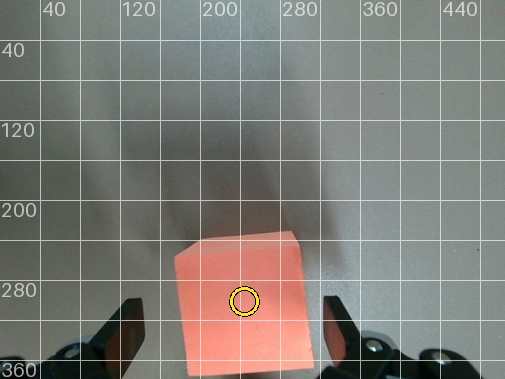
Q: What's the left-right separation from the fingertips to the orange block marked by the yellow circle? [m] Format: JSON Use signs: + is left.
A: {"left_m": -0.006}
